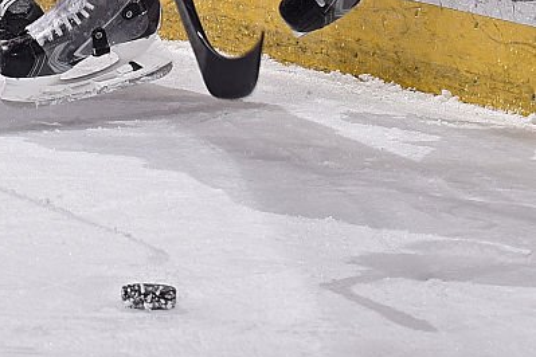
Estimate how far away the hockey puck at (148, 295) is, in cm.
465.6
